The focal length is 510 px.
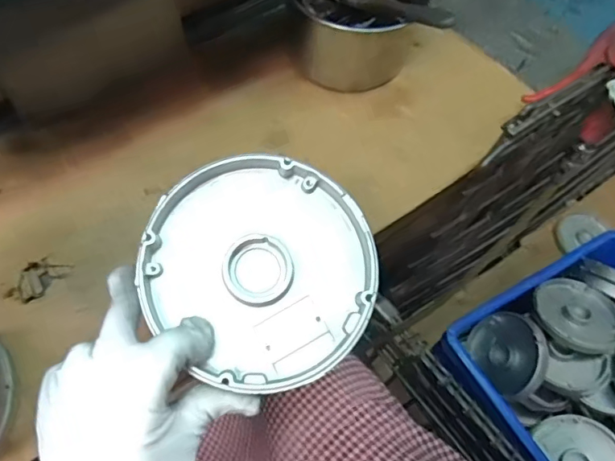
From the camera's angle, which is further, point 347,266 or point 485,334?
point 485,334

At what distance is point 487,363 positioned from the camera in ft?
2.767

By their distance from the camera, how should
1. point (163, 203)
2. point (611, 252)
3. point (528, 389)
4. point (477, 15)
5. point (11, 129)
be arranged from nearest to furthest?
point (163, 203) < point (11, 129) < point (477, 15) < point (528, 389) < point (611, 252)

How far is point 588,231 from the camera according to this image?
4.134 feet

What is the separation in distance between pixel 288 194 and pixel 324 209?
0.025 m

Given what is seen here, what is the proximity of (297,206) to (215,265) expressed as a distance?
0.065 m

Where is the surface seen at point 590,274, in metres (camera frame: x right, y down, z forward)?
(0.483, 0.077, 0.911)

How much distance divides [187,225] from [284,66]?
1.024 ft

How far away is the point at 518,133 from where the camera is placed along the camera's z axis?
1.487 ft

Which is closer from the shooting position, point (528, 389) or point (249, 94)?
point (249, 94)

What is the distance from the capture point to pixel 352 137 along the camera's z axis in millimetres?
525

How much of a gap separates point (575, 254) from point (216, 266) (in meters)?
0.822

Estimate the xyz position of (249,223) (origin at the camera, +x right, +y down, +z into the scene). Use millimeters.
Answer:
(-38, -4, 326)

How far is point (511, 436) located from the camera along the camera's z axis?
75.8 centimetres

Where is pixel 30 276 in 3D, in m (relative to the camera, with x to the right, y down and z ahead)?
(-0.232, 0.039, 0.410)

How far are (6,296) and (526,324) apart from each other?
0.731 meters

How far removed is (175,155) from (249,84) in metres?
0.119

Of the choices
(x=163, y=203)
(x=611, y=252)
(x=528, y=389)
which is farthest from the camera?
(x=611, y=252)

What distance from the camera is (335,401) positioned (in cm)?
49.7

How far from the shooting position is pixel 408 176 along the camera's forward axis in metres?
0.500

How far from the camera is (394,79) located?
0.571 m

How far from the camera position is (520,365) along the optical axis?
2.677 feet

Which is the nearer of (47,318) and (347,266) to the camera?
(347,266)
